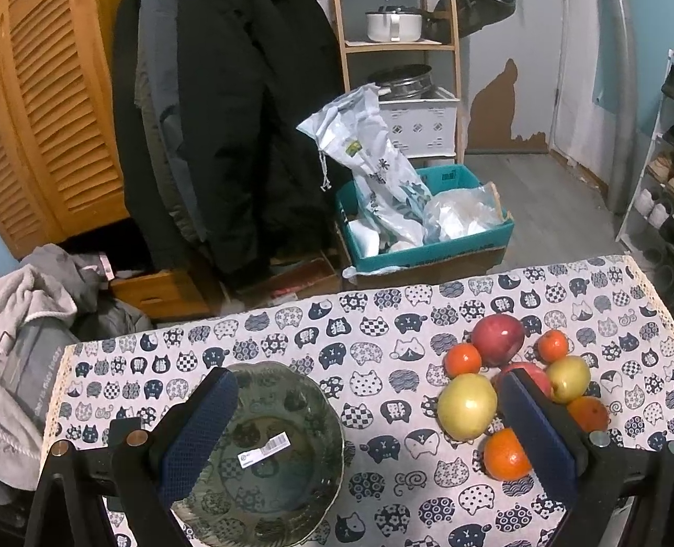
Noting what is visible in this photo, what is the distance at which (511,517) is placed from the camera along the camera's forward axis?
23.3cm

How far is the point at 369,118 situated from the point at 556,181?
1324 mm

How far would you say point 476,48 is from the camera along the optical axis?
1.201 metres

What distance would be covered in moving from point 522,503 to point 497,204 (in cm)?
53.4

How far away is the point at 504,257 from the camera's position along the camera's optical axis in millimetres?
1044

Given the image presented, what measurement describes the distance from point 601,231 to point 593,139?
63.2 centimetres

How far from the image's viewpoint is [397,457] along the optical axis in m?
0.316

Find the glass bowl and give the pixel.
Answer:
[264,458]

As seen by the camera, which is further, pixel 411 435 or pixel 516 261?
pixel 516 261

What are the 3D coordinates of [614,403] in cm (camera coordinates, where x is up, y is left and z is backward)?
(-18.8, -38.9, -29.9)

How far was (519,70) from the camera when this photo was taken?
1258mm

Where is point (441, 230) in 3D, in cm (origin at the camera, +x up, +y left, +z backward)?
(9.0, -21.5, -63.6)

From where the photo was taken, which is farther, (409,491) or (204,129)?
(204,129)

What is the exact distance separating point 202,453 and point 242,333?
1.336ft

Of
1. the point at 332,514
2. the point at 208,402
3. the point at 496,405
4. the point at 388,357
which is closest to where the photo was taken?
the point at 208,402

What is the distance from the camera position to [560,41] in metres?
1.085

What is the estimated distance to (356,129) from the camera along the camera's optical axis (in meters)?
0.610

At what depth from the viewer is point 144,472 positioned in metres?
0.058
